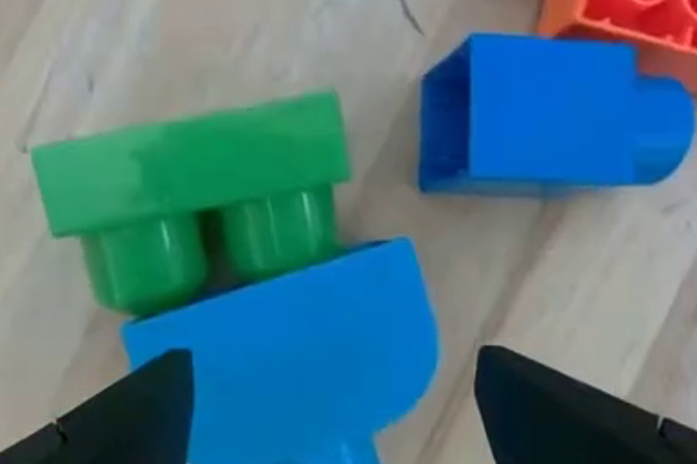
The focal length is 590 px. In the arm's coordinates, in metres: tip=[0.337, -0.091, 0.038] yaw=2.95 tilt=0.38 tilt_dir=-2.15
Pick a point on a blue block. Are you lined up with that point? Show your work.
Blue block: pixel (310, 342)
Spot straight below the gripper: (316, 355)
Gap right in the picture: about -0.001 m
Gap up in the picture: about 0.003 m
Picture right, in the arm's axes = (cos(yaw), sin(yaw)) = (cos(2.95), sin(2.95)) = (-0.982, 0.190)
Picture up, in the arm's axes = (-sin(yaw), cos(yaw)) = (-0.190, -0.982)
Move = gap right * picture right + gap up * picture up = -0.001 * (-0.982, 0.190) + 0.003 * (-0.190, -0.982) = (0.000, -0.003) m
Target = tip + move = (0.337, -0.091) + (0.000, -0.003) = (0.337, -0.094) m
Distance to move = sqrt(0.000^2 + (-0.003)^2) = 0.003 m
Lined up (within 0.02 m)? 0.003 < 0.02, so yes
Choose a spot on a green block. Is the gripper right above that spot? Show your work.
Green block: pixel (249, 162)
Spot straight below the gripper: (316, 355)
Gap right in the picture: about -0.013 m
Gap up in the picture: about 0.041 m
Picture right, in the arm's axes = (cos(yaw), sin(yaw)) = (cos(2.95), sin(2.95)) = (-0.982, 0.190)
Picture up, in the arm's axes = (-sin(yaw), cos(yaw)) = (-0.190, -0.982)
Move = gap right * picture right + gap up * picture up = -0.013 * (-0.982, 0.190) + 0.041 * (-0.190, -0.982) = (0.005, -0.043) m
Target = tip + move = (0.337, -0.091) + (0.005, -0.043) = (0.342, -0.134) m
Distance to move = sqrt(0.005^2 + (-0.043)^2) = 0.043 m
Lined up (within 0.02 m)? 0.043 >= 0.02, so no
